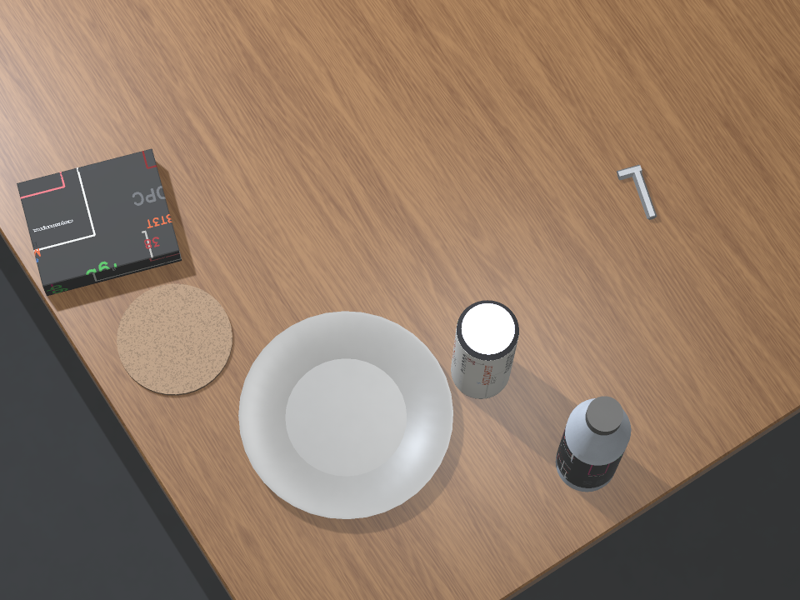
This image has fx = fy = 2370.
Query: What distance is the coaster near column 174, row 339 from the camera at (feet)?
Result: Somewhere near 7.0 ft.
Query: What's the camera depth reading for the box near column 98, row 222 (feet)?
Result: Looks like 7.0 ft.
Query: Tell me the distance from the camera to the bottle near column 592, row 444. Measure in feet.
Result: Maybe 6.4 ft.
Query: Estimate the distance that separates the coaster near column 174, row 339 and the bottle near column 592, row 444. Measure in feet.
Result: It's about 1.3 ft.
